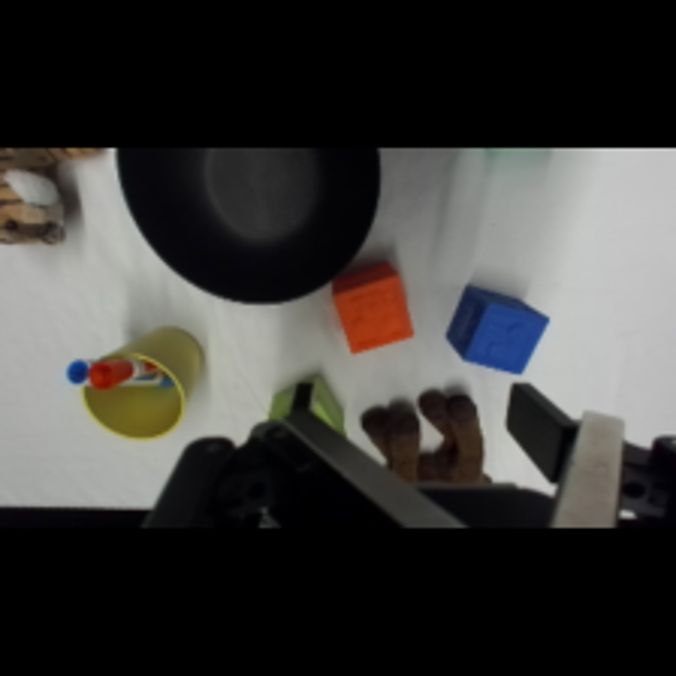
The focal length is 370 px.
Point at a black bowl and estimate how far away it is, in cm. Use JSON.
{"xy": [239, 224], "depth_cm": 31.6}
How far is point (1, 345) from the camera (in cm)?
35.5
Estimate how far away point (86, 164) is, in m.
0.296
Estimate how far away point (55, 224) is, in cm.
27.9
